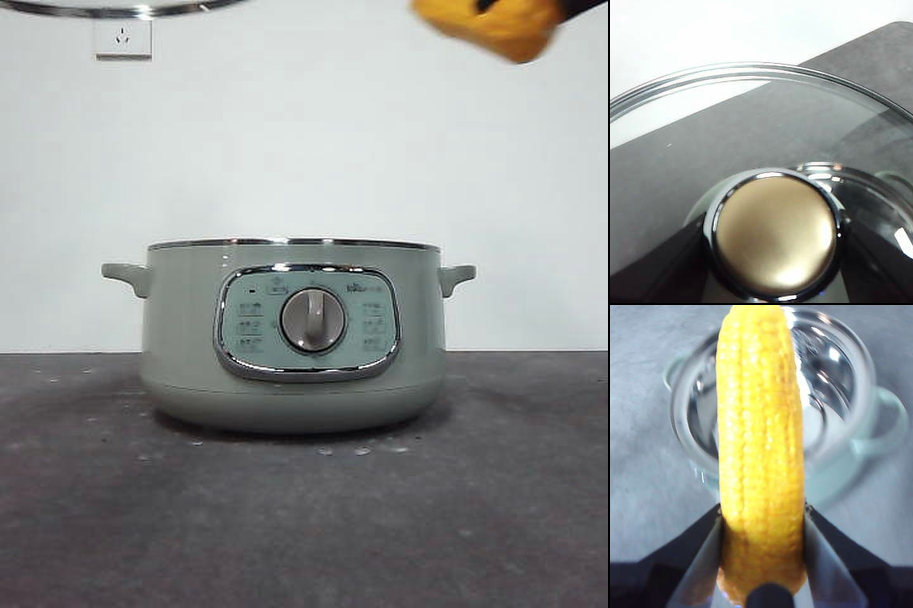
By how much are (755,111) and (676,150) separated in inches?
7.18

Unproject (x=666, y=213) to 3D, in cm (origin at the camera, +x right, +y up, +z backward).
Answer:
(-15.3, -9.9, -59.0)

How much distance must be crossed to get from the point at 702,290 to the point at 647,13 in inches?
22.04

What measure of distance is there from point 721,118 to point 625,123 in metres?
0.182

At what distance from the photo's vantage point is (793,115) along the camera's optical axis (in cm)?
74.3

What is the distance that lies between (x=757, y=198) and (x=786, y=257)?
0.065 feet

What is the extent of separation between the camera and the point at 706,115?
75.0 cm

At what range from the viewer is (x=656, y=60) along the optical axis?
2.113 ft

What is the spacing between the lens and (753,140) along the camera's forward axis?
697 millimetres

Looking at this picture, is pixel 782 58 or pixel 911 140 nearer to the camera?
pixel 911 140

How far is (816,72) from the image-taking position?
0.794ft

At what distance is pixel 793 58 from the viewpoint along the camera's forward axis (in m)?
0.858

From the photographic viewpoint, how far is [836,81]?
0.230 metres

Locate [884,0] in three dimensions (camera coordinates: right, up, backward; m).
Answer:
(0.317, 0.392, -0.930)

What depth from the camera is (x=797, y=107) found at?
76.0 centimetres

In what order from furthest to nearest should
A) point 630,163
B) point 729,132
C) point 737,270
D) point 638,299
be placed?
point 729,132 > point 630,163 > point 737,270 > point 638,299

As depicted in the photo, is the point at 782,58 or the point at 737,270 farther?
the point at 782,58

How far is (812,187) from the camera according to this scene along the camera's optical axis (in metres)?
0.113

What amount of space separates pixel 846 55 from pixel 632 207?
616 mm

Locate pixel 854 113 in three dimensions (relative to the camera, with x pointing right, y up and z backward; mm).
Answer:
(192, 80, -742)

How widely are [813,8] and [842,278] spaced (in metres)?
0.774

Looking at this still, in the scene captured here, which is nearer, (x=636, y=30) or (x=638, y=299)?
(x=638, y=299)

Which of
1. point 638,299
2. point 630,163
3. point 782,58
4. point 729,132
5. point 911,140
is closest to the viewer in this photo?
point 638,299
